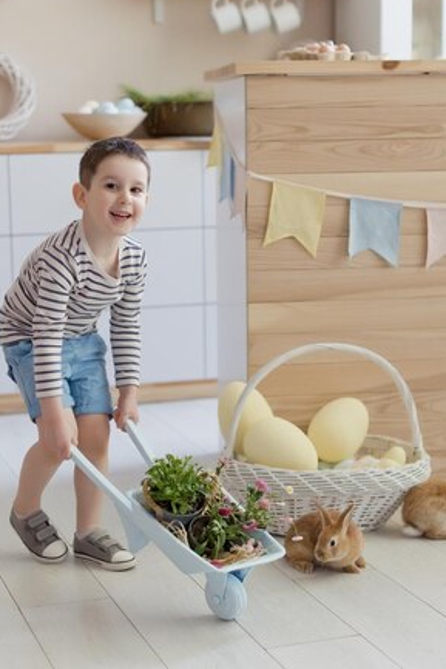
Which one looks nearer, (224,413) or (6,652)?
(6,652)

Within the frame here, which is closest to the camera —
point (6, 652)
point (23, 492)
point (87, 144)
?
point (6, 652)

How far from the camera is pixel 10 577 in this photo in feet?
7.85

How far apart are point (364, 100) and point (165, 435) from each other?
123cm

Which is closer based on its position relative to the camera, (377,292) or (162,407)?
(377,292)

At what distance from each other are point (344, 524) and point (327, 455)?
0.41m

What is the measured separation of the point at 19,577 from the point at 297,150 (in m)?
1.06

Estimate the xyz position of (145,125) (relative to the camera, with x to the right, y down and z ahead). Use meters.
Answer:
(-0.25, -0.67, 4.26)

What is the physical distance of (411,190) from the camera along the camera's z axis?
9.38ft

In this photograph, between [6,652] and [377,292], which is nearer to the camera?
[6,652]

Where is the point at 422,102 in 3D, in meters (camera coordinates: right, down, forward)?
(0.42, -0.50, 2.84)

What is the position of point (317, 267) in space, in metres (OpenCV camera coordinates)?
(0.20, -0.14, 2.85)

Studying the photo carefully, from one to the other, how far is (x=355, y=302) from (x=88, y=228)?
2.47 ft

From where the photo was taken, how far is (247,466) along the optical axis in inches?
100

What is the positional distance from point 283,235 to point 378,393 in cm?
42

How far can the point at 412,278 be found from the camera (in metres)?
2.89

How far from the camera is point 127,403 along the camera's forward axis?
95.1 inches

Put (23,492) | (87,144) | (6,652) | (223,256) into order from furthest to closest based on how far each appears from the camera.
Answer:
1. (87,144)
2. (223,256)
3. (23,492)
4. (6,652)

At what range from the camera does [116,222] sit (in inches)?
89.7

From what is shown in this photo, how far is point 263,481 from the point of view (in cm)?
249

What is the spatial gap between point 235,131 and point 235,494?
0.80 m

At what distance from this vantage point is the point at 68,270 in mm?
2315

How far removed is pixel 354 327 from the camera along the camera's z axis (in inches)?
113
